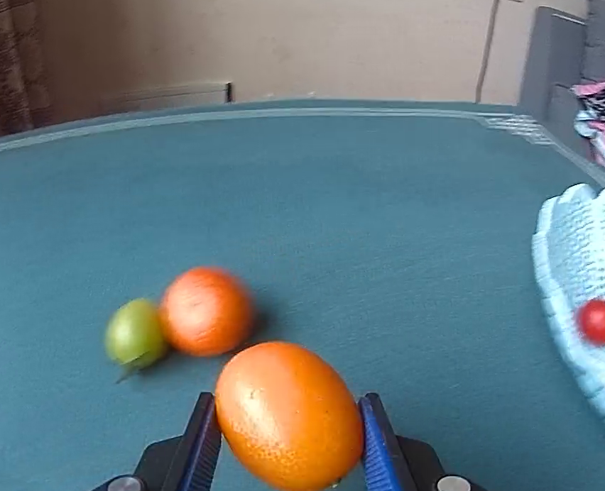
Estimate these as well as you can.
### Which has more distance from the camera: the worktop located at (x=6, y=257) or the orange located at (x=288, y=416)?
The worktop

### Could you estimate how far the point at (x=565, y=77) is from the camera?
1.366 m

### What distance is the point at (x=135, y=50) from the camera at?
1.197 m

